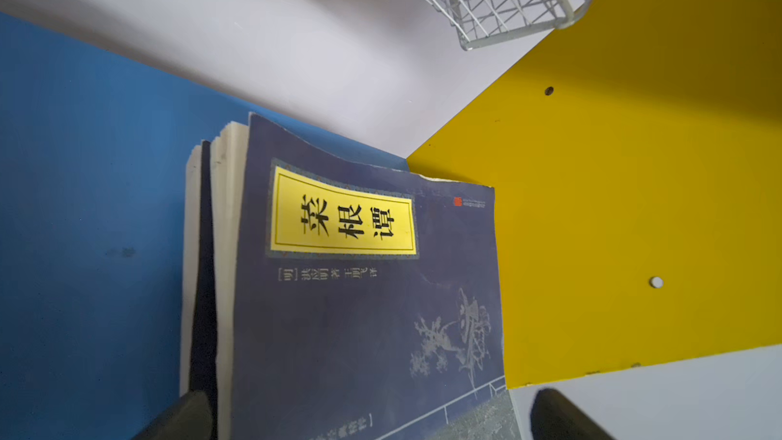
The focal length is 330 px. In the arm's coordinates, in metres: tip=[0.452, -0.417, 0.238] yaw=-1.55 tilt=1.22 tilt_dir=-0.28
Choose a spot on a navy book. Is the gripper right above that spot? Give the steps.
Navy book: pixel (361, 332)
Spot straight below the gripper: (292, 431)
Gap right in the image ≈ 0.027 m
Gap up in the image ≈ 0.038 m
Image right, in the arm's axes = (cos(yaw), sin(yaw)) = (cos(-1.55), sin(-1.55)) = (0.021, -1.000)
Image up, in the arm's axes = (-sin(yaw), cos(yaw)) = (1.000, 0.021)
Move = gap right * image right + gap up * image up = 0.027 * (0.021, -1.000) + 0.038 * (1.000, 0.021) = (0.039, -0.026) m
Goal = tip + move = (0.452, -0.417) + (0.039, -0.026) = (0.491, -0.443) m
Distance to move = sqrt(0.039^2 + (-0.026)^2) = 0.047 m
Lined up (within 0.02 m)? 0.047 >= 0.02, so no
